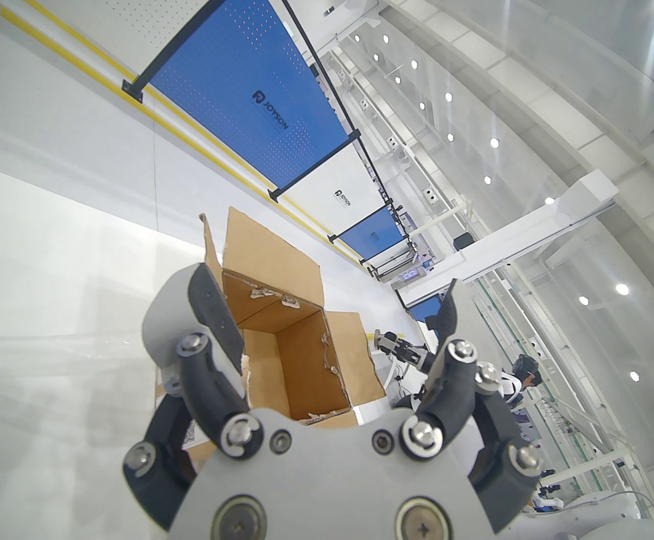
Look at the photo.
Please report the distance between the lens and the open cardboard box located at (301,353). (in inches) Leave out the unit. 22.8
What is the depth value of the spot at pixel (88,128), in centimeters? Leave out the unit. 113.7
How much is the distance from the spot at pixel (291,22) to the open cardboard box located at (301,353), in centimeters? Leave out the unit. 235.5
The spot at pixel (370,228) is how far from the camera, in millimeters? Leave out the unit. 4069
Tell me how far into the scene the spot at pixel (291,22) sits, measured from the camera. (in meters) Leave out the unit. 1.712
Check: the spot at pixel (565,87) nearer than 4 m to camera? No
